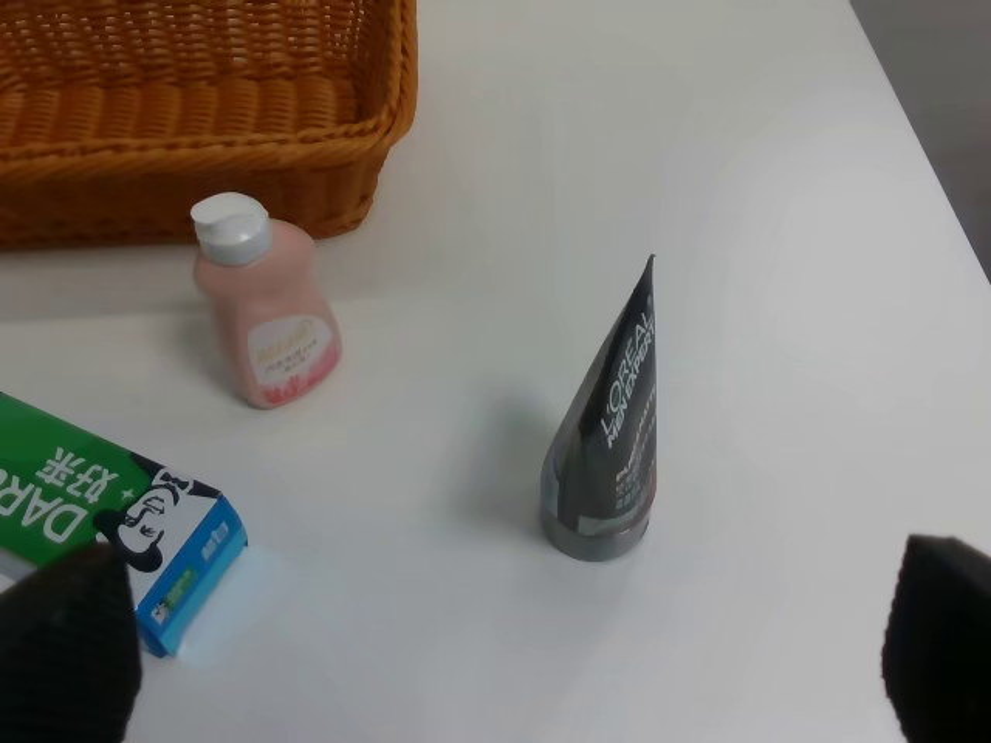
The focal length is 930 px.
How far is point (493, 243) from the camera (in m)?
0.509
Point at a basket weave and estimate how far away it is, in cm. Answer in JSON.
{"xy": [146, 107], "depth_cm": 55.9}
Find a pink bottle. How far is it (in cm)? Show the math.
Location: (281, 336)
Edge pixels: (215, 313), (311, 274)
Span in the image = sqrt((311 - 215)^2 + (313 - 274)^2) = 104 px
Actual span: about 4.4 cm
Depth = focal length * actual span / span in the image = 930 * 4.4 / 104 = 39.3 cm
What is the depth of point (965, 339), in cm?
46.3
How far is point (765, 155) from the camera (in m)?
0.545
